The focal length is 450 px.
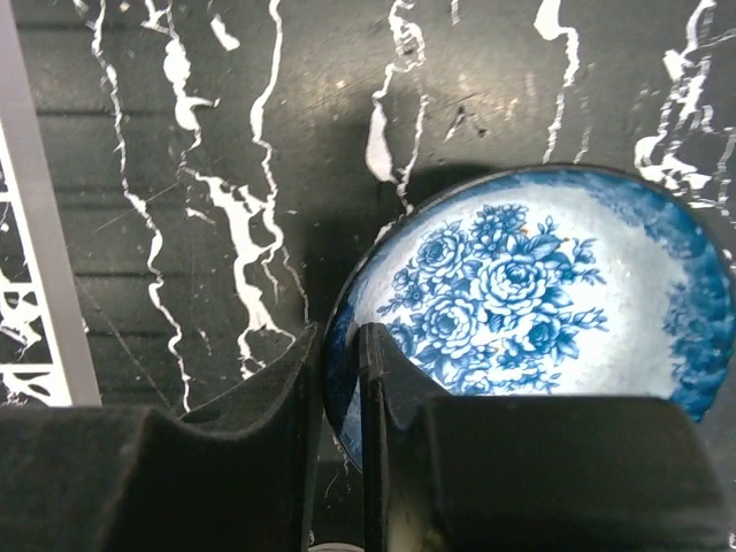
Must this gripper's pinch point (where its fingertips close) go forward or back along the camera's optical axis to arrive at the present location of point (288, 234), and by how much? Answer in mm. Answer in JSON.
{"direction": "forward", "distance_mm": 24}

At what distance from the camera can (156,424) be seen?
0.032m

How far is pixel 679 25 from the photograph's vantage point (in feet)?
0.494

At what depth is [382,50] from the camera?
0.501ft

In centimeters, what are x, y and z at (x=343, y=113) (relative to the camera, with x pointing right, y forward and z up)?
(-0.9, 15.9, 5.9)

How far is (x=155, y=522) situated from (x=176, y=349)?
17.2cm

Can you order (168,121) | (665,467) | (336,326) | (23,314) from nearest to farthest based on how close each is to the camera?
(665,467), (336,326), (168,121), (23,314)

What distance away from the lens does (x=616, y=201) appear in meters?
0.131

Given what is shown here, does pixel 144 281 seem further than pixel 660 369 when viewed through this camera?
Yes

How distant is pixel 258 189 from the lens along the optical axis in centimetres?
16.7

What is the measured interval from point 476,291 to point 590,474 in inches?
5.12

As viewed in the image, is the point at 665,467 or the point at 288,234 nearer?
the point at 665,467

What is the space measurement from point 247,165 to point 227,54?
3.7 centimetres

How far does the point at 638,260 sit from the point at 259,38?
0.468 ft

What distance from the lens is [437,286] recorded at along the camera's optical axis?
0.157 metres

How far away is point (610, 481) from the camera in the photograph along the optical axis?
3.1 centimetres

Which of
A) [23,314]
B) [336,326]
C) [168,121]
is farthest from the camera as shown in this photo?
[23,314]

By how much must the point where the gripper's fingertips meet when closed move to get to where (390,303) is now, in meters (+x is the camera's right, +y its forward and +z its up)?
(0.015, 0.006, 0.009)

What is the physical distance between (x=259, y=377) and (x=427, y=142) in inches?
4.22

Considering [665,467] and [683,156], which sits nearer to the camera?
[665,467]

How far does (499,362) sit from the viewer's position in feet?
0.542

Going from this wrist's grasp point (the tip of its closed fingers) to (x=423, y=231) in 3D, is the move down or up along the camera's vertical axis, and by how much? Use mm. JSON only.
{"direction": "up", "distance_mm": 33}

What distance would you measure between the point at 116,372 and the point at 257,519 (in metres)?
0.164

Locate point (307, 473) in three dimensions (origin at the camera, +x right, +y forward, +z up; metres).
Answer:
(-0.012, 0.086, -0.037)

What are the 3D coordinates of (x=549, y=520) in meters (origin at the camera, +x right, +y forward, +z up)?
(0.012, 0.029, -0.016)

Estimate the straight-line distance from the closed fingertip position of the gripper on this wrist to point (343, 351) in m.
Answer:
0.014

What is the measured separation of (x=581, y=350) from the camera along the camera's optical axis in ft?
0.518
